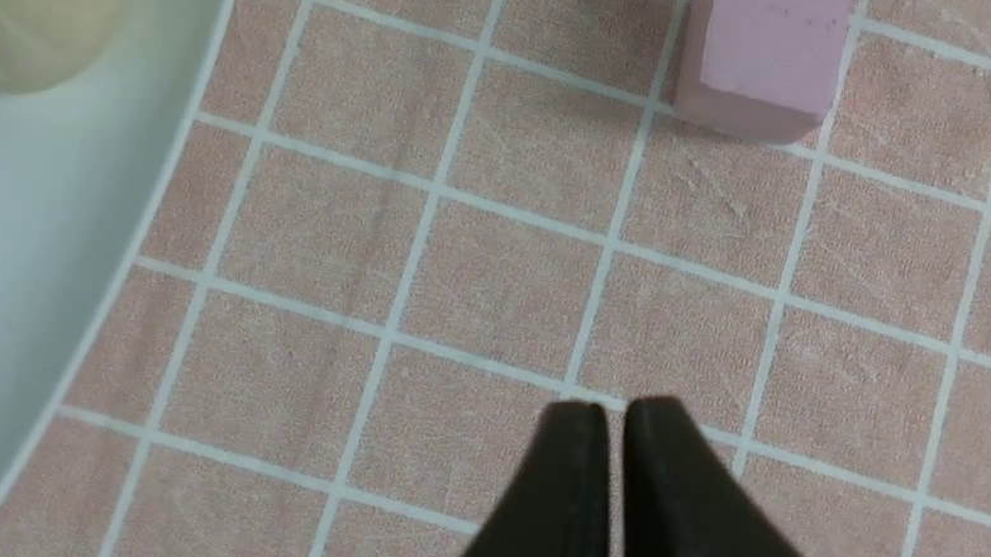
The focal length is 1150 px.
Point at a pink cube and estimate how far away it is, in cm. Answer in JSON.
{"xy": [766, 38], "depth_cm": 28.1}
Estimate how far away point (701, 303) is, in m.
0.304
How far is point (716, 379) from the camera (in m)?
0.302
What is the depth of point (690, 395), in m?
0.300
